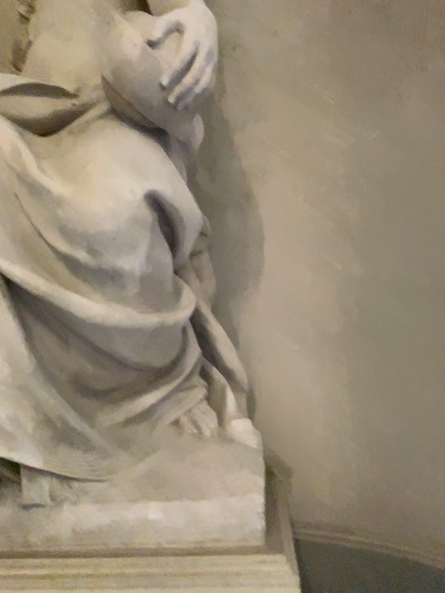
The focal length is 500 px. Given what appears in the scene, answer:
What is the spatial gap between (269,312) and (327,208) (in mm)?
556

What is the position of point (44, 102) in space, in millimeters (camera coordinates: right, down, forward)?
(-609, -655, 1688)

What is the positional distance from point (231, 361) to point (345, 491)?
2.43 ft

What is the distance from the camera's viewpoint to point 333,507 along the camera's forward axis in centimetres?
216

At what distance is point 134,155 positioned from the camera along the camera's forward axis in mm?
1483

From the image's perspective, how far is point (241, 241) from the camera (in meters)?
2.47

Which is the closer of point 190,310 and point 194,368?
point 190,310

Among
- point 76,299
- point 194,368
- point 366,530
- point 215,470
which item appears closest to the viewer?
point 76,299

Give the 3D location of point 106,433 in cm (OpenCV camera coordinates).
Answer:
(-39, 46, 164)

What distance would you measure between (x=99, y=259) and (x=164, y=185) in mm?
316

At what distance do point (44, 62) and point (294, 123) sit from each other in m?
1.14

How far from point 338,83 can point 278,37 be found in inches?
17.9

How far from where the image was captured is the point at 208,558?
1.39m

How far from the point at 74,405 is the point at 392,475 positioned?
130 centimetres

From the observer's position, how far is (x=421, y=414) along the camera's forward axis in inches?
76.1

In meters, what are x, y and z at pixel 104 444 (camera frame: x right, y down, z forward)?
(-0.37, 0.47, 1.56)

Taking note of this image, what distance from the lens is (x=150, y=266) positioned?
59.8 inches

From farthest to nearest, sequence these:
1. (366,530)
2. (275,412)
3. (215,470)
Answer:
(275,412), (366,530), (215,470)

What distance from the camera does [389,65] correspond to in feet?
6.90

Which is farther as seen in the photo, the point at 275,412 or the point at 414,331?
the point at 275,412

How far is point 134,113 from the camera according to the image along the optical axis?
1592 millimetres

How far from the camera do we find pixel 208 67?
59.8 inches
